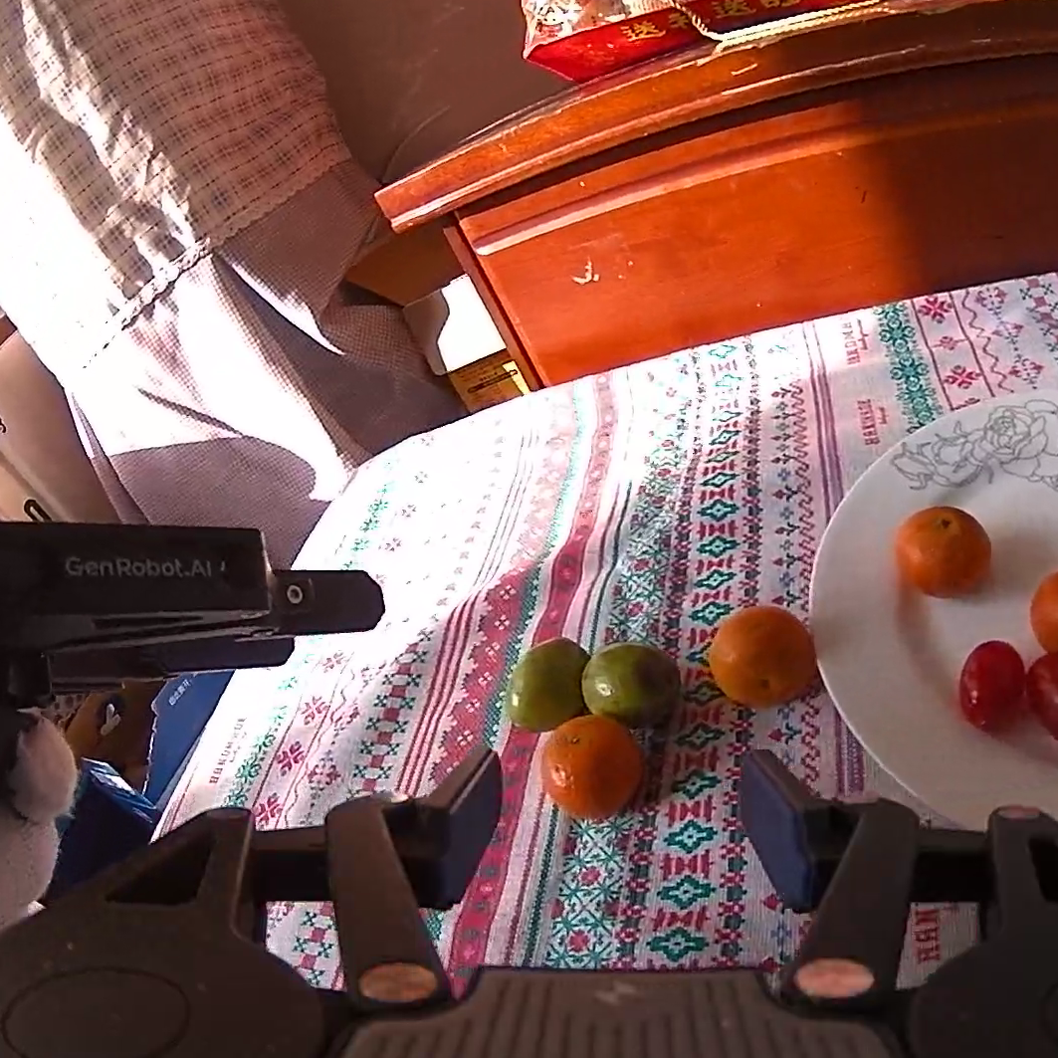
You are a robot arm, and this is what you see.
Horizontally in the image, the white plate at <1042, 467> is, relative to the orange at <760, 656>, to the right.
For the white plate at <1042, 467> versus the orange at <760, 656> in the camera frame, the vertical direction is up.
